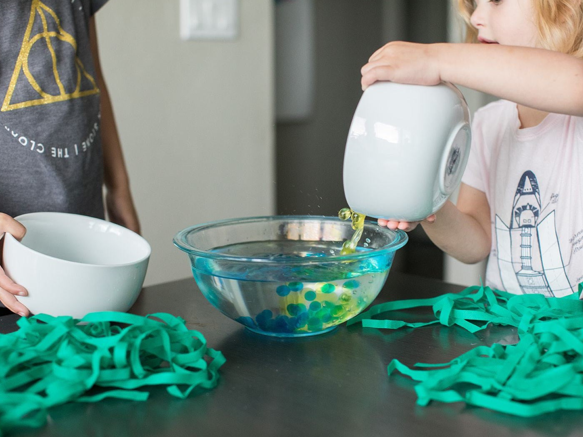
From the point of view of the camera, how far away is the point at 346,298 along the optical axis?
2.28 feet

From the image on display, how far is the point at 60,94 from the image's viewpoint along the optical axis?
3.31 feet

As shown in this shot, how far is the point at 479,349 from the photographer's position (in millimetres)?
614

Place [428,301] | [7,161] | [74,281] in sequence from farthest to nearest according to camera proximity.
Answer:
1. [7,161]
2. [428,301]
3. [74,281]

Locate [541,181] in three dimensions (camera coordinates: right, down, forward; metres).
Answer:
(0.39, -0.06, 1.00)

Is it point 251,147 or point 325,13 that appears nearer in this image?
point 251,147

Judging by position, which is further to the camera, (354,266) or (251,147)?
(251,147)

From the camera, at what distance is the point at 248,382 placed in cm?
57

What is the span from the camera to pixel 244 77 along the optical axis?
2.03 meters

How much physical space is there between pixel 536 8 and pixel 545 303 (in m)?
0.44

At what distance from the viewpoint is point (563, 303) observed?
74 cm

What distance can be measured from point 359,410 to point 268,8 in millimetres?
1734

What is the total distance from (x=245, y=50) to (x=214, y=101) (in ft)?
0.63

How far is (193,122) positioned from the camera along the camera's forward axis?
77.0 inches

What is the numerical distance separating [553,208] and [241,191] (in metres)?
1.26

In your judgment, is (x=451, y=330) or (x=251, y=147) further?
(x=251, y=147)

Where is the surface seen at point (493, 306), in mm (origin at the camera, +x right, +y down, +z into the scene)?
(240, 104, 755)

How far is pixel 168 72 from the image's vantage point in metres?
1.87

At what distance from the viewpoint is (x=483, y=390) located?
0.53 meters

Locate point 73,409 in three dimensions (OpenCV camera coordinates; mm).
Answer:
(-179, 157, 524)

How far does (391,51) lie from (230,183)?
1421mm

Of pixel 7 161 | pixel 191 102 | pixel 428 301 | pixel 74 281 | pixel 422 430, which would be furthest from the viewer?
pixel 191 102

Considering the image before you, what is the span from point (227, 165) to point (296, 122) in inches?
27.9
